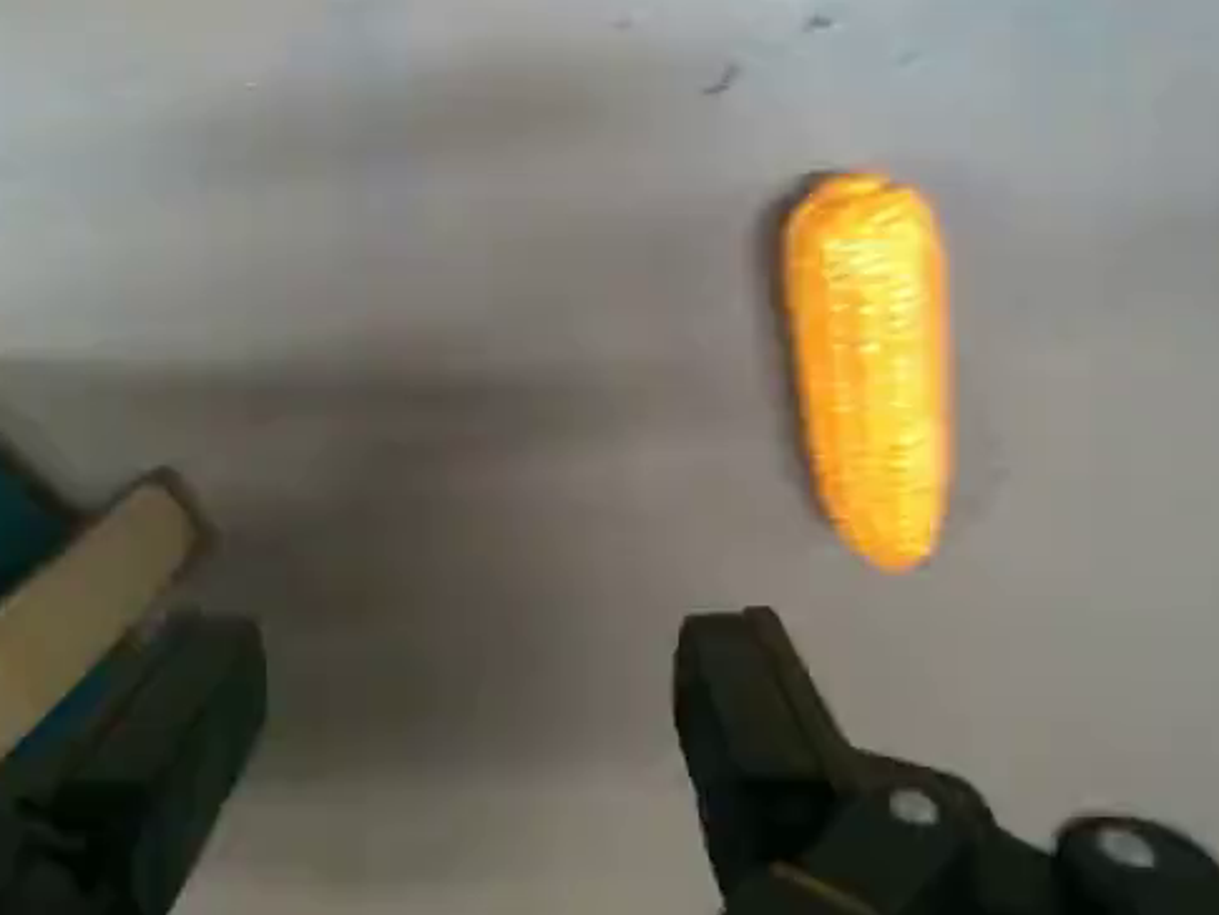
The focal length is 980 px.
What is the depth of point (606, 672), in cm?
37.9
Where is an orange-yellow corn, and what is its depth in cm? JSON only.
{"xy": [865, 270], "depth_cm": 28.3}
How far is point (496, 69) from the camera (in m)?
0.320
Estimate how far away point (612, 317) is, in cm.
33.9
